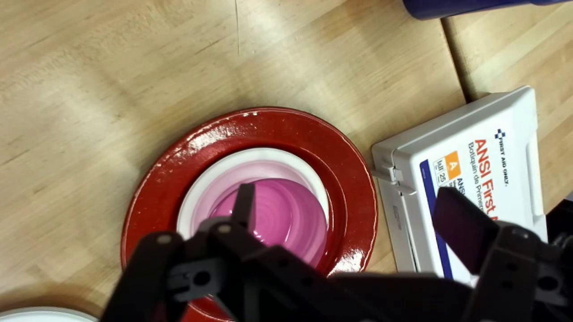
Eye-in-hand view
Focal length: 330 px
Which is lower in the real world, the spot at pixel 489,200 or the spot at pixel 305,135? the spot at pixel 305,135
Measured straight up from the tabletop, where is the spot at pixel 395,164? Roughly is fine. approximately 4 centimeters
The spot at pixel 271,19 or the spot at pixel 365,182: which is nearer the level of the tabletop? the spot at pixel 271,19
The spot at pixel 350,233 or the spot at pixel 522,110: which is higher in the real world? the spot at pixel 522,110
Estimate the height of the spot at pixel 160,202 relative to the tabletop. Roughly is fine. approximately 2 centimeters
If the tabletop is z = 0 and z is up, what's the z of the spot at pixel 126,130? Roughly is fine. approximately 0 centimeters
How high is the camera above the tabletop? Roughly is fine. approximately 31 centimeters
